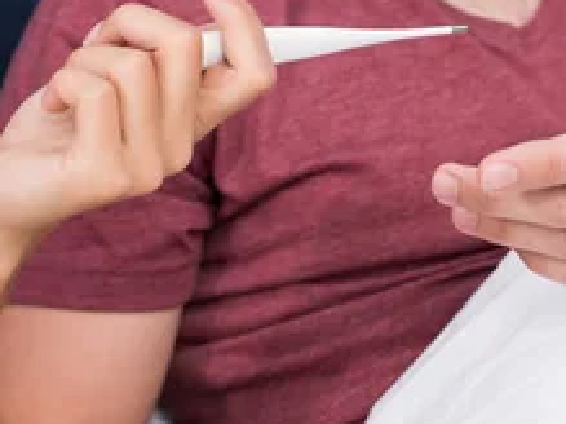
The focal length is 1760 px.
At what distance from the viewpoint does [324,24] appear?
49.4 inches

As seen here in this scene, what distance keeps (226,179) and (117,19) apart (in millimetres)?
343

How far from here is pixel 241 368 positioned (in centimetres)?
122

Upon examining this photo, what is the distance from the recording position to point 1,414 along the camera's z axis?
1136mm

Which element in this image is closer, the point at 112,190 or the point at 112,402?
the point at 112,190

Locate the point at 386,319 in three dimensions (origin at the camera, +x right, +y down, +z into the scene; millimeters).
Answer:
(71, 74, 1215)

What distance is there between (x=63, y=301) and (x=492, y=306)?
28 centimetres

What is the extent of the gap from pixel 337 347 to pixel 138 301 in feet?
0.48

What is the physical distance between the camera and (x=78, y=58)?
0.87 m

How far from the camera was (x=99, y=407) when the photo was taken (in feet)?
3.76

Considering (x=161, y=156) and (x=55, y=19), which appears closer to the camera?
(x=161, y=156)

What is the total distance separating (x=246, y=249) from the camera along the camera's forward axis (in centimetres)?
123

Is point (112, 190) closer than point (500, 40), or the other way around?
point (112, 190)

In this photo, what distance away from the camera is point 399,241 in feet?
3.98

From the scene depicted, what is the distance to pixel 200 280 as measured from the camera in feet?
4.08

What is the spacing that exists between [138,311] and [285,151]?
15 centimetres

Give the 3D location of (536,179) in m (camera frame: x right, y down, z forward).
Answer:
(0.13, -0.02, 0.89)

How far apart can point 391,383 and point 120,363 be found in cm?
19

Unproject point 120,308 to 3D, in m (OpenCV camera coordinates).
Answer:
(-0.11, 0.06, 1.16)

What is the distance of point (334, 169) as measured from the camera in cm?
121

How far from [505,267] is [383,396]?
115mm
